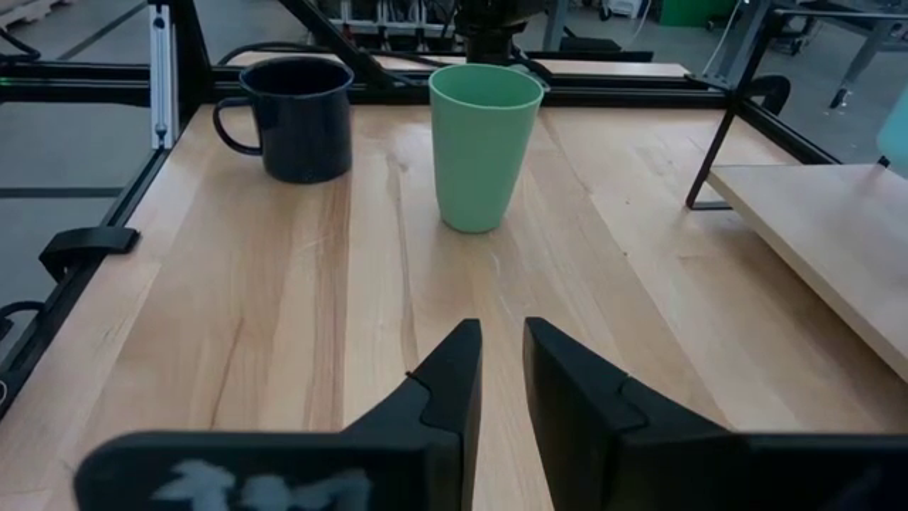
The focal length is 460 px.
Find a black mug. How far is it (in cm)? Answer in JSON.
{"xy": [314, 114], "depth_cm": 39.4}
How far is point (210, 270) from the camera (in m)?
0.346
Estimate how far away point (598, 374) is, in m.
0.074
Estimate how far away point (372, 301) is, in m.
0.335
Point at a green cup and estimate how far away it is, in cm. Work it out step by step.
Location: (500, 87)
Endpoints: (484, 66), (494, 227)
Size in the image = √((494 - 484)² + (227 - 66)²) = 161 px
Real size ≈ 13.2 cm
Depth = focal length · real size / size in the image = 460 · 13.2 / 161 = 37.7 cm
